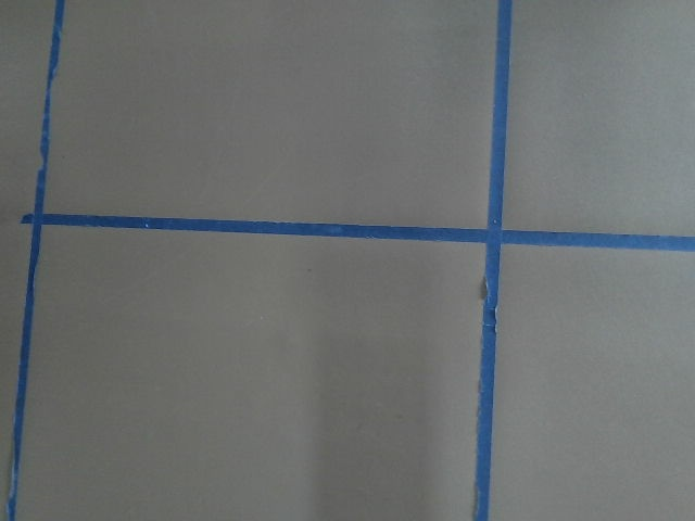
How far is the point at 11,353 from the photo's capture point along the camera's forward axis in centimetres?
45.8

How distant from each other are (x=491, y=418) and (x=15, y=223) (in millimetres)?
453

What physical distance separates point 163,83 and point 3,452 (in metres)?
0.364

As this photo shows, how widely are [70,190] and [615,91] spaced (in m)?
0.464

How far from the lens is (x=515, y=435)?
1.212 ft

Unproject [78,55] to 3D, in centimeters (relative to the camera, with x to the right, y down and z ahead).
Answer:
(-24.9, -18.8, 46.3)

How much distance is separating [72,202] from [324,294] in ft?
0.821

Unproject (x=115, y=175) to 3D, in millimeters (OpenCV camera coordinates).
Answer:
(-208, -75, 448)

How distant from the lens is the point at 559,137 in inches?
14.80

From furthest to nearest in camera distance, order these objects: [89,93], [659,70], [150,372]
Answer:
1. [89,93]
2. [150,372]
3. [659,70]

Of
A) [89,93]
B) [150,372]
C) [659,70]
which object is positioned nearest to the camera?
[659,70]

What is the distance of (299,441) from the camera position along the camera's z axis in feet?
1.314

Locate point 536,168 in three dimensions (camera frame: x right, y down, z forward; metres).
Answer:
(0.143, -0.068, 0.378)

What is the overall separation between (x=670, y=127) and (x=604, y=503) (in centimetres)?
27.4

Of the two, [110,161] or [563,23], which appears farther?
[110,161]

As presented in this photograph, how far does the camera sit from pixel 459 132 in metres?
0.390

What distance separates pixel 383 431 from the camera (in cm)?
38.8

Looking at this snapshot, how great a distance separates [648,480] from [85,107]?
1.805 feet

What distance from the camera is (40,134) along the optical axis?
1.529 feet

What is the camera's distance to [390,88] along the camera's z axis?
403 millimetres

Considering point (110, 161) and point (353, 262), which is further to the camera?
point (110, 161)

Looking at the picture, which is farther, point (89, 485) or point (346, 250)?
point (89, 485)

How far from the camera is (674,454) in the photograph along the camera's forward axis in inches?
13.71
